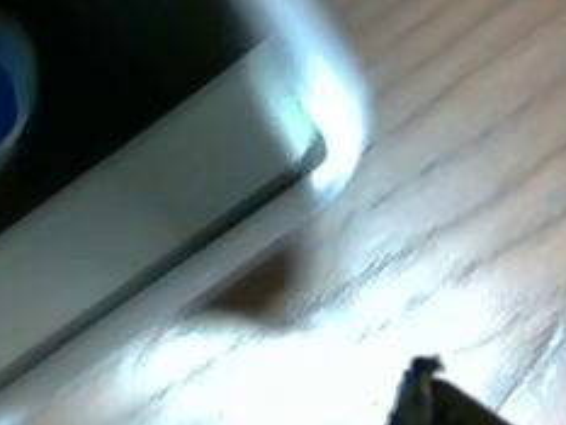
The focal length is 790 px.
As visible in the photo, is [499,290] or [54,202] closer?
[54,202]

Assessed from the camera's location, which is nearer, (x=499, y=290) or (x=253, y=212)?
(x=253, y=212)

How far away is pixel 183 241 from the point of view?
0.092 metres

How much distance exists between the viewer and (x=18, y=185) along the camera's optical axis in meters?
0.082

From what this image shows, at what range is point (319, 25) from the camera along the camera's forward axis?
0.340 ft

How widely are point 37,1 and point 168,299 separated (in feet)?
0.128

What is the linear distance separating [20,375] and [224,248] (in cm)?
2.9

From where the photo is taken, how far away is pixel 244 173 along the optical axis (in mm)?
91

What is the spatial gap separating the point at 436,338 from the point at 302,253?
0.026m

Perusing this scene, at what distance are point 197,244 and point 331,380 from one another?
40mm

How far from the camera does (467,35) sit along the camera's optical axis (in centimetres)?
11.0

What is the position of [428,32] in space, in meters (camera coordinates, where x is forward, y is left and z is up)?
(0.108, -0.019, 0.024)

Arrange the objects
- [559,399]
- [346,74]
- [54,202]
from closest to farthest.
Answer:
1. [54,202]
2. [346,74]
3. [559,399]

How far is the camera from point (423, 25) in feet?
0.353

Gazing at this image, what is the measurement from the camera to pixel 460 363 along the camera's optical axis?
0.128m

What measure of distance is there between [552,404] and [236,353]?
0.052 meters

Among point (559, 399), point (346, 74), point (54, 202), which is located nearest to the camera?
point (54, 202)

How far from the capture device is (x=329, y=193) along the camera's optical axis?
9.6cm

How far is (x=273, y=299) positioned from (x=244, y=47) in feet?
0.144

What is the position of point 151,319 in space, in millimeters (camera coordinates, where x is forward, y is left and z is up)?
(96, 16, -13)

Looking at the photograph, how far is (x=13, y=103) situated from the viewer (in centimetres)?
7.8

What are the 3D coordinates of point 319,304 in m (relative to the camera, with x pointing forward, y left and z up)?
(0.118, -0.005, -0.013)
